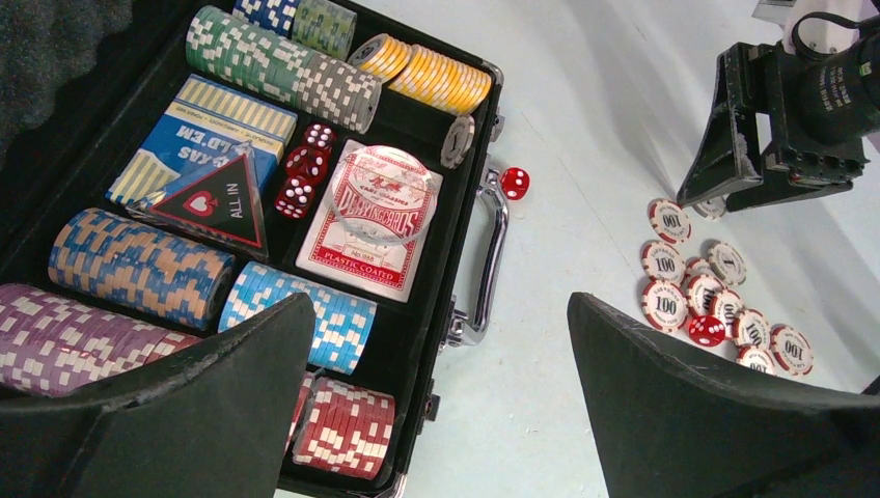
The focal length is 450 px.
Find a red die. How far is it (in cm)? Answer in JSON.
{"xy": [295, 199], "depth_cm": 24.9}
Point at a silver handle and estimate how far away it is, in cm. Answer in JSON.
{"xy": [466, 334], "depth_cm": 25.4}
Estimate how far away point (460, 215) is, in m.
0.275
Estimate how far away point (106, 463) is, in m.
0.059
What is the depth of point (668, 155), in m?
0.406
